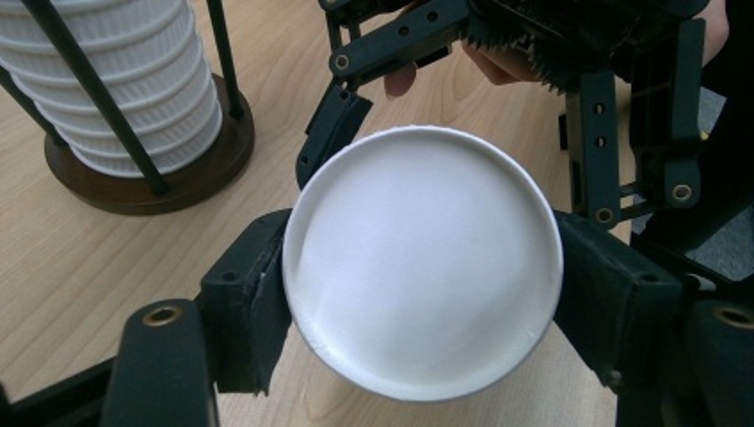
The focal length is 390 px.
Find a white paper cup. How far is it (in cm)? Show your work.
Location: (422, 257)
Endpoints: (283, 264), (561, 264)
Apparent size = 561 − 283 = 278 px
True size ≈ 5.6 cm
Distance = focal length × true size ÷ apparent size = 390 × 5.6 ÷ 278 = 7.9 cm
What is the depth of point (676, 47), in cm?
10.5
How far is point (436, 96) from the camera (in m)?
0.277
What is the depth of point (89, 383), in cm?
6.0
